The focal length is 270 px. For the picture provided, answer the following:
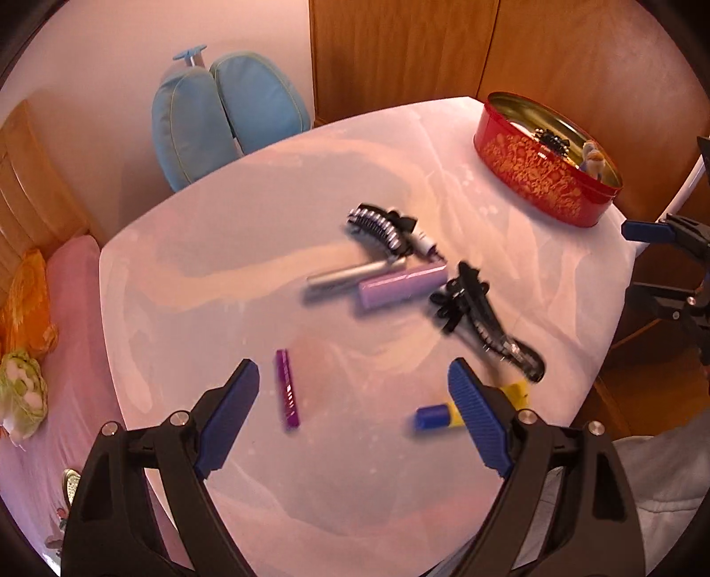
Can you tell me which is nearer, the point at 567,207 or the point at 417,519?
the point at 417,519

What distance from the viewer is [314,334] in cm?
21.1

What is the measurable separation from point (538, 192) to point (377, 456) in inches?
13.71

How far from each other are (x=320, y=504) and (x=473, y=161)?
429 millimetres

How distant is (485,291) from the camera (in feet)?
0.707

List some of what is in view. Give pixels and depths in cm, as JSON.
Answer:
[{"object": "purple clip", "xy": [287, 389], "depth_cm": 18.5}, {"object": "red tin", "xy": [539, 175], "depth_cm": 25.8}]

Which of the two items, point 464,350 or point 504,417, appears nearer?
point 504,417

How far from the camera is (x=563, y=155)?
307 mm

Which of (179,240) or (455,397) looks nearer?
(455,397)

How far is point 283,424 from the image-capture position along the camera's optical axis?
0.581ft

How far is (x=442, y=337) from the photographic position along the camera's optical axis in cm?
21.0

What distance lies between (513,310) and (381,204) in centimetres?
17.2

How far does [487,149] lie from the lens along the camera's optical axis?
315mm

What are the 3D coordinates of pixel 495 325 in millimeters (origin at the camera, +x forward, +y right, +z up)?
(193, 112, -26)

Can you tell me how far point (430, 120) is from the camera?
387mm

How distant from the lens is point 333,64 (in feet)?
2.462

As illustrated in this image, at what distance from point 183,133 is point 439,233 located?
62.1 centimetres

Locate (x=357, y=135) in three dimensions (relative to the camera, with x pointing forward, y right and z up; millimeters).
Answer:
(350, 7, 227)
